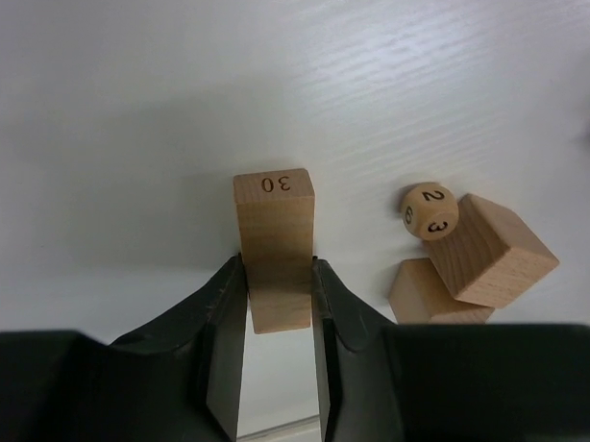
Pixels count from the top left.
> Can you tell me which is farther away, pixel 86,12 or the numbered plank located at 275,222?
The numbered plank located at 275,222
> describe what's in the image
Two black gripper fingers are at a wooden block marked 30 on a pale surface, with a small round numbered wooden piece and a couple of plain wooden blocks to the right.
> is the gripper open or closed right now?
It's mostly closed, with the fingertips around a wooden block.
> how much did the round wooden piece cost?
can't tell from a photo
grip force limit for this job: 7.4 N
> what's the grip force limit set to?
The grip force limit is 7.4 N.
